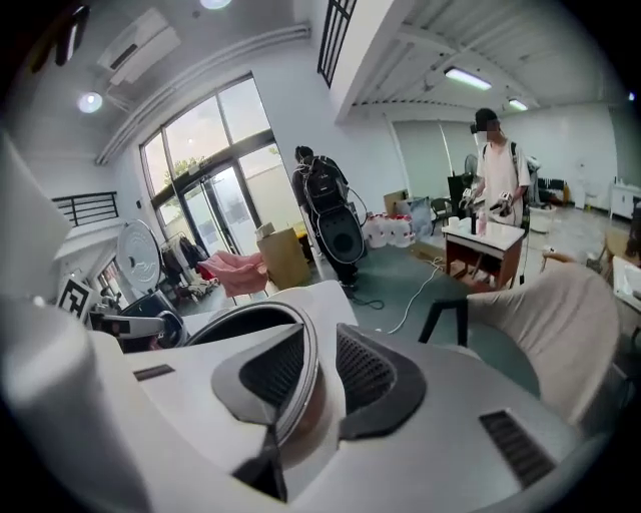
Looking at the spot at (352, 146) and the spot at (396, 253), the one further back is the spot at (352, 146).
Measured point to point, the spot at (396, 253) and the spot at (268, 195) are 2.6 meters apart.
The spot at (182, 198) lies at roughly 2.7 meters from the camera.
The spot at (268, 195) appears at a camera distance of 3.0 meters.
